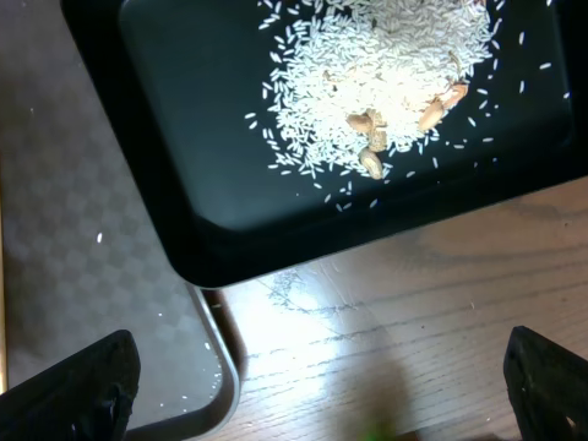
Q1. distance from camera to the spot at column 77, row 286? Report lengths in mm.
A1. 282 millimeters.

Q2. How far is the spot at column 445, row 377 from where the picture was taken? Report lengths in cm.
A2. 28.9 centimeters.

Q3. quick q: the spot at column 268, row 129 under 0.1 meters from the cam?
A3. No.

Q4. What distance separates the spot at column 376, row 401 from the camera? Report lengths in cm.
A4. 29.7 centimeters.

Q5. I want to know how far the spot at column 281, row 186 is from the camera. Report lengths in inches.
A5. 10.1 inches.

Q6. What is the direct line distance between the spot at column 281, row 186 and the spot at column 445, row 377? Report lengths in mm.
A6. 186 millimeters.

